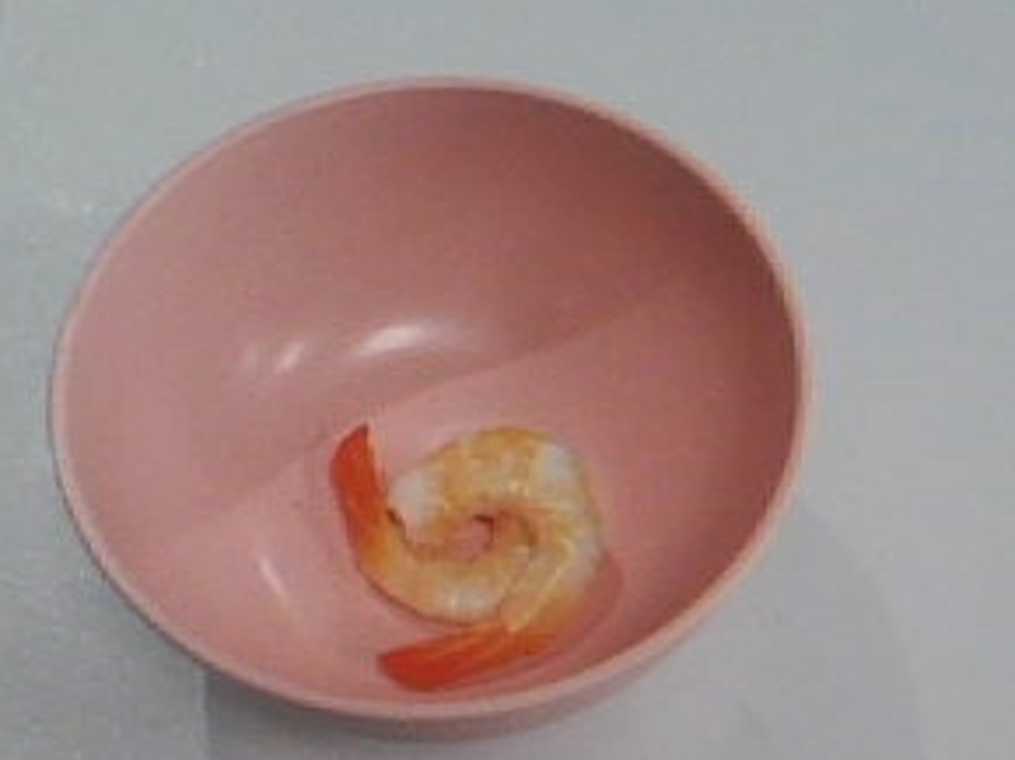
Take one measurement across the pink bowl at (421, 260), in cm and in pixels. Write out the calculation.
True size ~ 13.2 cm
Edge pixels: (54, 404), (803, 404)
Size in pixels = 803 - 54 = 749 px
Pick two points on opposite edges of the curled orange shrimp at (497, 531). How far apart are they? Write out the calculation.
True size ~ 4.7 cm
Edge pixels: (362, 568), (592, 506)
Size in pixels = sqrt((592 - 362)**2 + (568 - 506)**2) = 238 px
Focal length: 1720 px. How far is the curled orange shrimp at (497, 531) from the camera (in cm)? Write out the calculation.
Depth = focal length * true size / size in pixels = 1720 * 4.7 / 238 = 34.0 cm
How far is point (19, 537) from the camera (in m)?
0.36
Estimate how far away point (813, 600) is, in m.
0.35
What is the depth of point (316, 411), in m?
0.36
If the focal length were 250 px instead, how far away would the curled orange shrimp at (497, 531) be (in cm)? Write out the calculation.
Depth = focal length * true size / size in pixels = 250 * 4.7 / 238 = 4.9 cm
